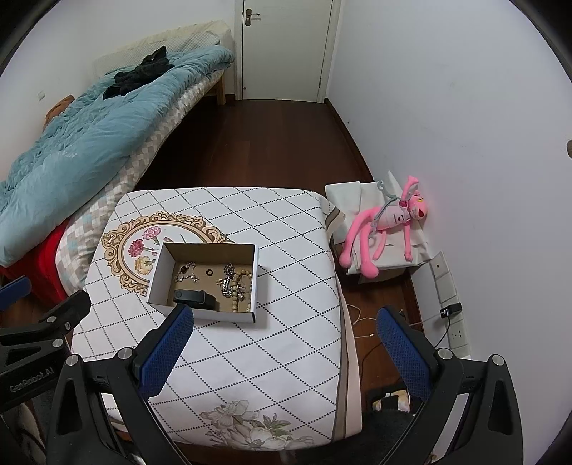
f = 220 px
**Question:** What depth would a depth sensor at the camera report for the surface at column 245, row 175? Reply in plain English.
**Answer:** The depth is 1231 millimeters.

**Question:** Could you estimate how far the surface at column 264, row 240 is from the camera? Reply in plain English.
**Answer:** Somewhere near 459 millimeters.

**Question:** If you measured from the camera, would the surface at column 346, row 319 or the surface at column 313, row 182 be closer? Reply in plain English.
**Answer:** The closer one is the surface at column 346, row 319.

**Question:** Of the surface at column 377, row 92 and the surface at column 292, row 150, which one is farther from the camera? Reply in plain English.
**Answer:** The surface at column 292, row 150 is the farther one.

